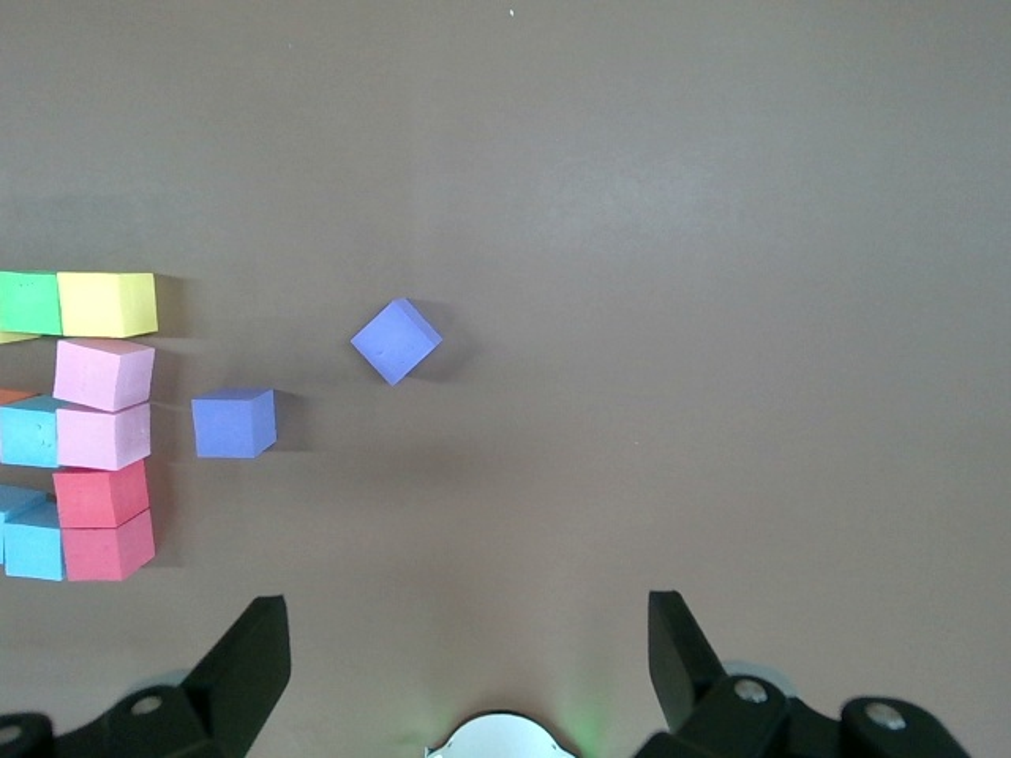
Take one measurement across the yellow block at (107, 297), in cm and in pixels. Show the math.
Real size: about 6.2 cm
Opposite edges: (107, 273), (107, 337)
Size in pixels = 337 - 273 = 64 px
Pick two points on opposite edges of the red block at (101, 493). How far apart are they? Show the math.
Real size: about 6.2 cm
Opposite edges: (99, 471), (106, 528)
Size in pixels = sqrt((106 - 99)^2 + (528 - 471)^2) = 57 px
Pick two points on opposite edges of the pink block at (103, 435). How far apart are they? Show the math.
Real size: about 6.0 cm
Opposite edges: (103, 412), (103, 469)
Size in pixels = 469 - 412 = 57 px
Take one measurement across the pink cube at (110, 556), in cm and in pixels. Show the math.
Real size: about 5.7 cm
Opposite edges: (104, 529), (116, 580)
Size in pixels = sqrt((116 - 104)^2 + (580 - 529)^2) = 52 px
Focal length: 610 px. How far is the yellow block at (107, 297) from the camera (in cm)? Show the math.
Distance from the camera = focal length * real size / size in pixels = 610 * 6.2 / 64 = 59.1 cm
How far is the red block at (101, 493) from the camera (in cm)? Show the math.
Distance from the camera = focal length * real size / size in pixels = 610 * 6.2 / 57 = 66.4 cm
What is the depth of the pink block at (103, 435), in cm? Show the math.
Distance from the camera = focal length * real size / size in pixels = 610 * 6.0 / 57 = 64.2 cm
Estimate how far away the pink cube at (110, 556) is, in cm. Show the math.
Distance from the camera = focal length * real size / size in pixels = 610 * 5.7 / 52 = 66.9 cm
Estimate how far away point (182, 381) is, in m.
0.666
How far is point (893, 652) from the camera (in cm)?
70.4
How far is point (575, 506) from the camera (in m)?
0.681
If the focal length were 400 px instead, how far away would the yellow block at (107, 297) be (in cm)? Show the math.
Distance from the camera = focal length * real size / size in pixels = 400 * 6.2 / 64 = 38.8 cm
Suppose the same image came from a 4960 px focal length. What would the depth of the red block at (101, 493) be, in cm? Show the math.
Distance from the camera = focal length * real size / size in pixels = 4960 * 6.2 / 57 = 539.5 cm
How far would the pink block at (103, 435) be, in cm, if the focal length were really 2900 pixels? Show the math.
Distance from the camera = focal length * real size / size in pixels = 2900 * 6.0 / 57 = 305.3 cm
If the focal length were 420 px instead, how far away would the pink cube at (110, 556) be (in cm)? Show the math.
Distance from the camera = focal length * real size / size in pixels = 420 * 5.7 / 52 = 46.0 cm
